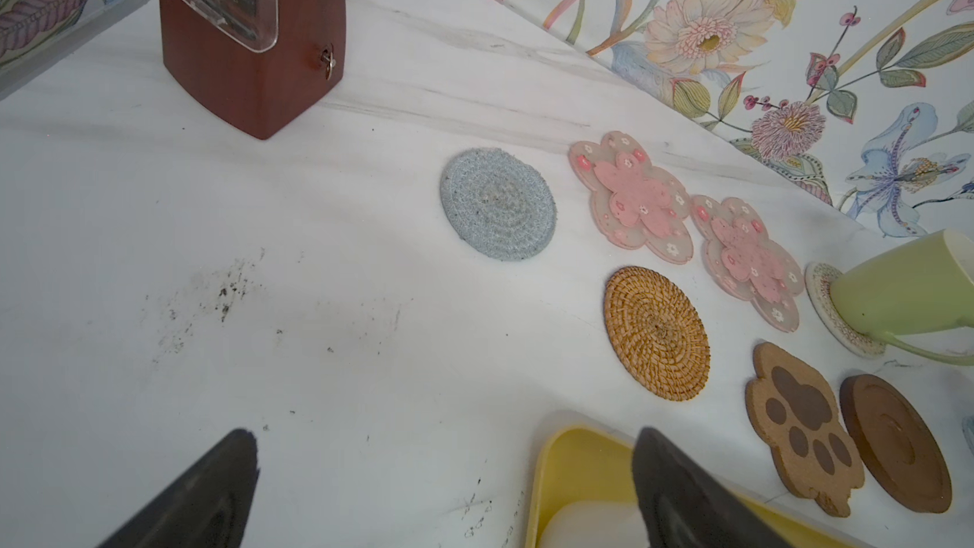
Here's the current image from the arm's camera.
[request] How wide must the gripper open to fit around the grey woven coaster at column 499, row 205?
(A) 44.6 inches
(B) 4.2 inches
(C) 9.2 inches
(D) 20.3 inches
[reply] (B) 4.2 inches
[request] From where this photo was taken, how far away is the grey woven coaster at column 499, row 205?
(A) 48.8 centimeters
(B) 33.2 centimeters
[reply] (B) 33.2 centimeters
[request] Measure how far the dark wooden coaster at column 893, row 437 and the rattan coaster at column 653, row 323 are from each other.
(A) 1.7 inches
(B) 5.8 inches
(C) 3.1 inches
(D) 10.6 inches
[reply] (D) 10.6 inches
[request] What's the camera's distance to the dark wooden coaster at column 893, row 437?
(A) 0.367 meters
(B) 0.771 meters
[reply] (A) 0.367 meters
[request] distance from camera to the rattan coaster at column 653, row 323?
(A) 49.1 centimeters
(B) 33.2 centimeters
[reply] (B) 33.2 centimeters
